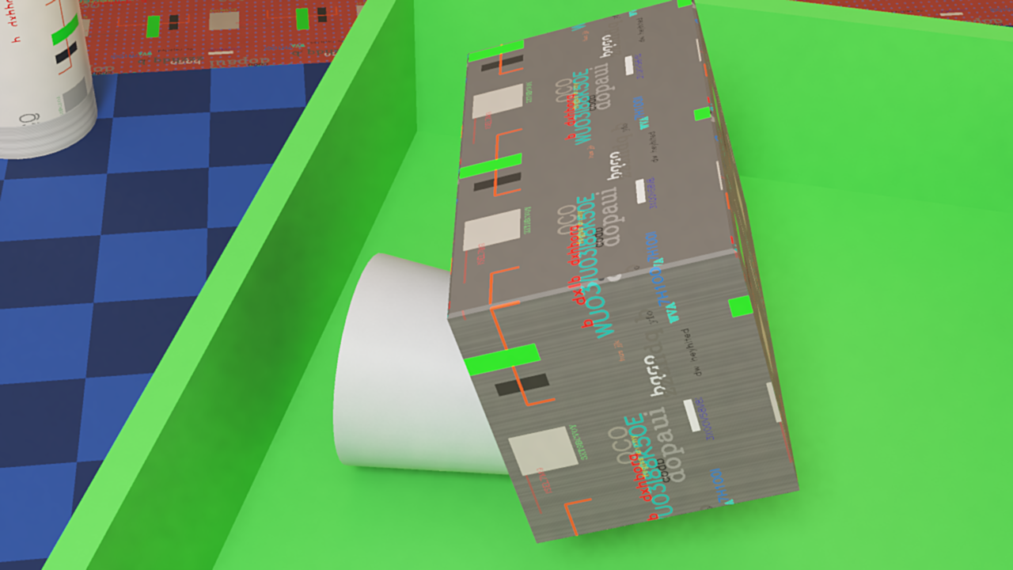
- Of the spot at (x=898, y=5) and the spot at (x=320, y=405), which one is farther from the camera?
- The spot at (x=898, y=5)
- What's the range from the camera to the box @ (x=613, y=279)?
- 366 millimetres
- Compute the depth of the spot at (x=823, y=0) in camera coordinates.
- 2530 millimetres
